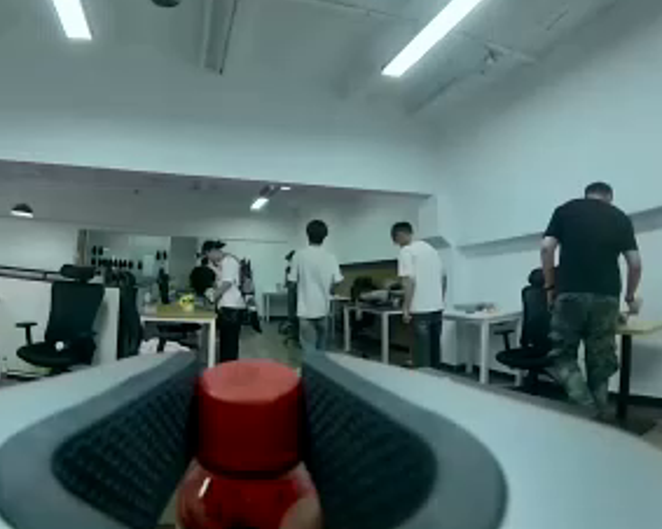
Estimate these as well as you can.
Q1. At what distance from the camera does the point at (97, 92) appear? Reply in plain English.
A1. From the viewpoint of this photo, the point at (97, 92) is 284 cm away.

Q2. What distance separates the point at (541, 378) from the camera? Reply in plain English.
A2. In camera coordinates, the point at (541, 378) has a depth of 328 cm.

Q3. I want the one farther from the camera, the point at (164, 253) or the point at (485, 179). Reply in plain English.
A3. Between the point at (164, 253) and the point at (485, 179), the more distant from the lens is the point at (164, 253).

